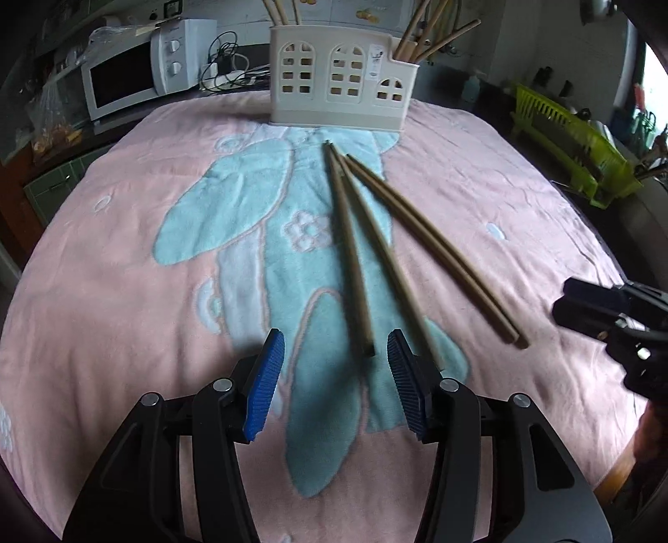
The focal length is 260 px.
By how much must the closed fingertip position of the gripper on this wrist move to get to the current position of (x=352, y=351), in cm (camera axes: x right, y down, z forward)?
(0.8, 0.8, 0.0)

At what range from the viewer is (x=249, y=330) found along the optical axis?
0.131 m

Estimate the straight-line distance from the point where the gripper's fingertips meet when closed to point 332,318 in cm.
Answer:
1.4

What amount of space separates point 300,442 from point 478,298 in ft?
0.463

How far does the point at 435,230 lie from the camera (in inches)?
7.45

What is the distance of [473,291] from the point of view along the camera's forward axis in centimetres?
16.0

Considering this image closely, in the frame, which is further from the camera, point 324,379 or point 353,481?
point 324,379

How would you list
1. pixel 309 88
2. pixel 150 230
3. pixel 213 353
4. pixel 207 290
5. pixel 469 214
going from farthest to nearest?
pixel 309 88 → pixel 469 214 → pixel 150 230 → pixel 207 290 → pixel 213 353

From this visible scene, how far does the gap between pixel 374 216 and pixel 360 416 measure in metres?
0.145

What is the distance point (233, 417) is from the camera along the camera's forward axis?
0.065 meters

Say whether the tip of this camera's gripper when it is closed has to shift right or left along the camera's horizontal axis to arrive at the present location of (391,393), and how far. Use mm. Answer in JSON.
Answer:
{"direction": "right", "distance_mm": 28}

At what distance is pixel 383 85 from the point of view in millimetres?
270

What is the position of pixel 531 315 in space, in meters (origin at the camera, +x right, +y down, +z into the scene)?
(0.148, 0.035, 0.153)

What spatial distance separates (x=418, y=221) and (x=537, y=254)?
137 mm

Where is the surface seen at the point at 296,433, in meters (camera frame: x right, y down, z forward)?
(-0.019, 0.076, 0.102)

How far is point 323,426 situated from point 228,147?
0.285 metres

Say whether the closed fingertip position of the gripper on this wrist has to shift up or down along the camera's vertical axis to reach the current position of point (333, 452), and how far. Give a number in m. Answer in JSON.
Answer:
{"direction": "down", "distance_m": 0.050}

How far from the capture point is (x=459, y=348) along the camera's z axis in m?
0.136

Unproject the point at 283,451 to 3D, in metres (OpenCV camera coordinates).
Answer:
(-0.024, 0.084, 0.095)

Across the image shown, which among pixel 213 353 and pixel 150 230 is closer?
pixel 213 353

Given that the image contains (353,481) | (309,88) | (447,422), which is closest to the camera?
(447,422)

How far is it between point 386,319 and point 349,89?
0.288 metres

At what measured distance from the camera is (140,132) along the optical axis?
30.1 centimetres

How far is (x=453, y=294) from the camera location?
15.9cm

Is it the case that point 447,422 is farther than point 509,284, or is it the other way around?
point 509,284

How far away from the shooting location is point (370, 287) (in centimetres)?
15.6

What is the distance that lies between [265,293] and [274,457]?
0.300ft
